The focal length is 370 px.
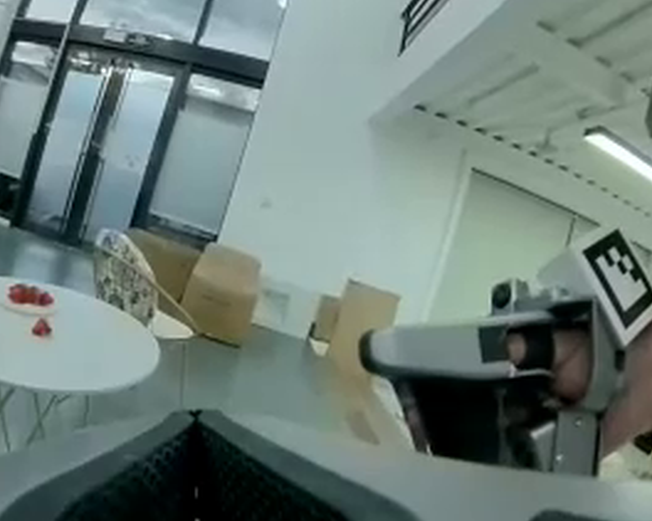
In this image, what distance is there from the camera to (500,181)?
442.5 cm

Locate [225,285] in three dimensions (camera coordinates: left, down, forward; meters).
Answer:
(0.773, 0.203, 2.890)

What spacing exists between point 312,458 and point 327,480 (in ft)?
0.03

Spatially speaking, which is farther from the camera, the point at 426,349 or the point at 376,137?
the point at 376,137

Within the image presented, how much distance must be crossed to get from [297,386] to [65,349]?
2381 mm

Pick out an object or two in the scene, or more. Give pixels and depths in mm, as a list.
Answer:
- table [60, 344]: 543 mm

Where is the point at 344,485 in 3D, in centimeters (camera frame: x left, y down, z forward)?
(-0.6, 4.5, 7.2)

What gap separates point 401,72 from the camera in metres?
3.30

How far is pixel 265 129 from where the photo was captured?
3800mm

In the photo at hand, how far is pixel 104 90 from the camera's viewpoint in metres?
3.59

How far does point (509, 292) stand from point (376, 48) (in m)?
4.33

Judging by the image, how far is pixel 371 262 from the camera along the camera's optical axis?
4.11 m

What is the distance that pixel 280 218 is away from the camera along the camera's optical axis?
12.749 ft

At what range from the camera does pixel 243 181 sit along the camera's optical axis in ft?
12.48

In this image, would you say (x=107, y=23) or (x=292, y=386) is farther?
(x=107, y=23)

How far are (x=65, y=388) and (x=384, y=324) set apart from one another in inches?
149.72

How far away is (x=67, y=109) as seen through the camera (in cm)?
351.5

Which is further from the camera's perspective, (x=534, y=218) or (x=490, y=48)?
(x=534, y=218)
